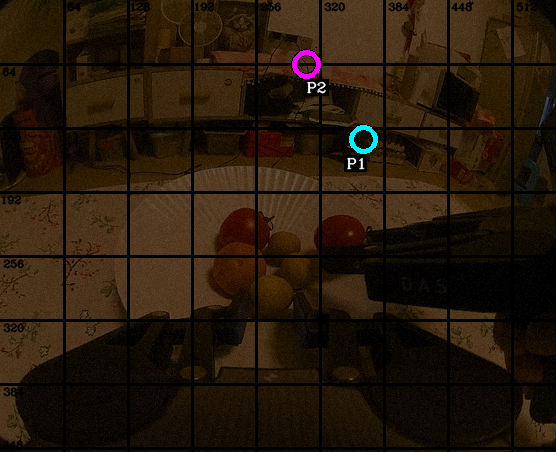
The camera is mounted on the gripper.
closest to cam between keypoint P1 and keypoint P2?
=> Keypoint P2.
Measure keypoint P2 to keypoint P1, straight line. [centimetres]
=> 49.6 cm.
